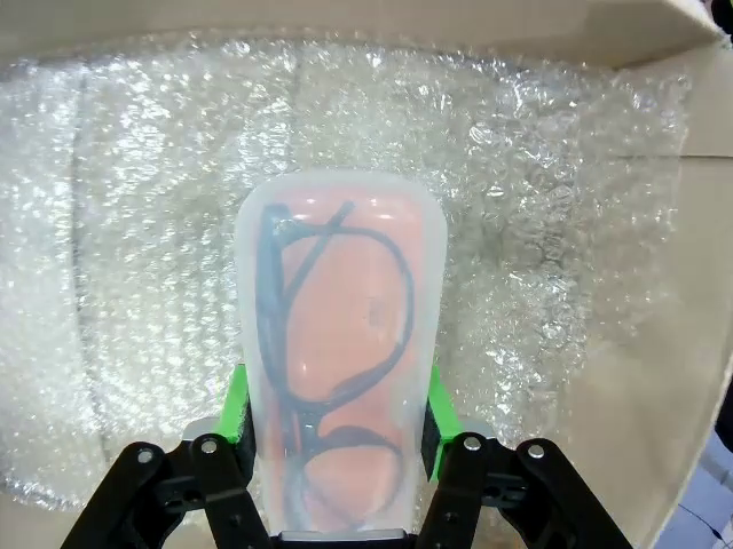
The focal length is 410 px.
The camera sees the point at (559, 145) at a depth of 14cm.
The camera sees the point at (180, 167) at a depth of 15cm.
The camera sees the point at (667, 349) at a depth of 12cm.
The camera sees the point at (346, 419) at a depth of 12cm.
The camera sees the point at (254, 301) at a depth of 11cm.
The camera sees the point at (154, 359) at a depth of 16cm.
